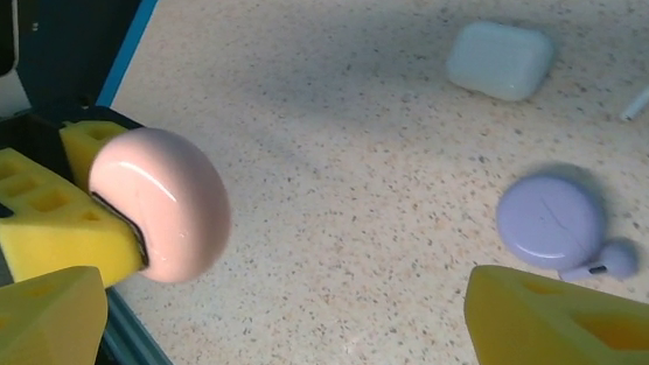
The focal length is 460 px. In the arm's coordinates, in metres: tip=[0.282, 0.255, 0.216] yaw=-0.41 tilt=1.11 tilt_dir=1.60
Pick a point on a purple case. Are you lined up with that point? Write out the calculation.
Purple case: pixel (551, 217)
Going straight down, the gripper lands at: (546, 328)
Offset right in the picture ≈ 0.020 m
Offset up in the picture ≈ 0.049 m
Picture right, in the arm's axes = (cos(yaw), sin(yaw)) = (cos(-0.41), sin(-0.41)) = (0.917, -0.399)
Picture up, in the arm's axes = (-sin(yaw), cos(yaw)) = (0.399, 0.917)
Move = offset right * picture right + offset up * picture up = 0.020 * (0.917, -0.399) + 0.049 * (0.399, 0.917) = (0.038, 0.037) m
Goal = tip + move = (0.282, 0.255) + (0.038, 0.037) = (0.320, 0.292) m
Length of the move = sqrt(0.038^2 + 0.037^2) = 0.053 m
Lined up (within 0.02 m)? 0.053 >= 0.02, so no
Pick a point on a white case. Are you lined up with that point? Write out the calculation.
White case: pixel (500, 60)
Going straight down, the gripper lands at: (546, 328)
Offset right in the picture ≈ 0.018 m, ignoring height (the point only appears left of the landing spot because of the viewpoint)
Offset up in the picture ≈ 0.145 m
Picture right, in the arm's axes = (cos(yaw), sin(yaw)) = (cos(-0.41), sin(-0.41)) = (0.917, -0.399)
Picture up, in the arm's axes = (-sin(yaw), cos(yaw)) = (0.399, 0.917)
Move = offset right * picture right + offset up * picture up = 0.018 * (0.917, -0.399) + 0.145 * (0.399, 0.917) = (0.074, 0.126) m
Goal = tip + move = (0.282, 0.255) + (0.074, 0.126) = (0.356, 0.381) m
Length of the move = sqrt(0.074^2 + 0.126^2) = 0.146 m
Lined up (within 0.02 m)? 0.146 >= 0.02, so no
